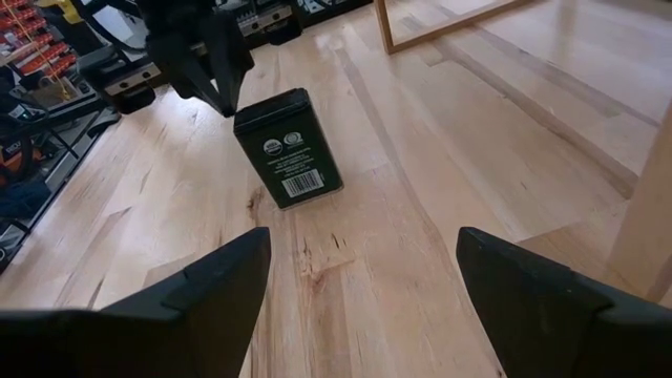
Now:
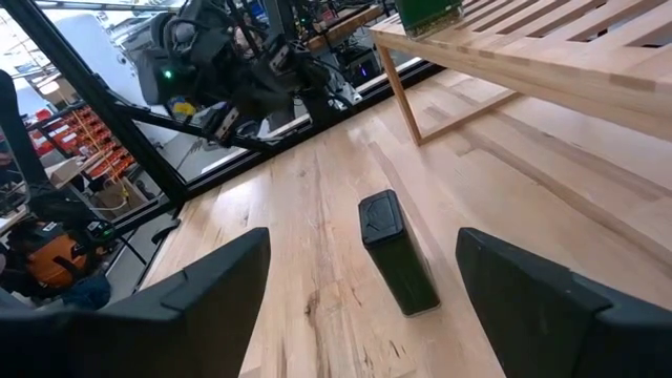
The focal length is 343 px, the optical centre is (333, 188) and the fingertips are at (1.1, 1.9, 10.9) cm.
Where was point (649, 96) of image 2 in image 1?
out of view
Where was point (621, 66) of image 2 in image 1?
out of view
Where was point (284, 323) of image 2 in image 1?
[223, 216]
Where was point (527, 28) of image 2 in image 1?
out of view
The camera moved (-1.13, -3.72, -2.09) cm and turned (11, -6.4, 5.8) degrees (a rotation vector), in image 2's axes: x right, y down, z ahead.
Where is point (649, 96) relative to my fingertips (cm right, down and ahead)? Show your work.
Match in image 1: out of view, so can't triangulate
Estimated depth: about 9.5 cm
Right of the camera = (x - centre x) * depth / focal length = (649 - 333) * 9.5 / 343 = 8.8 cm
Down from the camera = (y - centre y) * depth / focal length = (96 - 188) * 9.5 / 343 = -2.5 cm
From the fingertips = (right, down, depth) - fingertips = (8.8, -2.5, 9.5) - (1.1, 1.9, 10.9) = (7.7, -4.4, -1.4) cm
Between the fingers? no
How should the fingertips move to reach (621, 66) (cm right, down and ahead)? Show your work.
Match in image 1: out of view, so can't triangulate
Estimated depth: about 10.6 cm
Right of the camera = (x - centre x) * depth / focal length = (621 - 333) * 10.6 / 343 = 8.9 cm
Down from the camera = (y - centre y) * depth / focal length = (66 - 188) * 10.6 / 343 = -3.8 cm
From the fingertips = (right, down, depth) - fingertips = (8.9, -3.8, 10.6) - (1.1, 1.9, 10.9) = (7.8, -5.7, -0.3) cm
Between the fingers? no
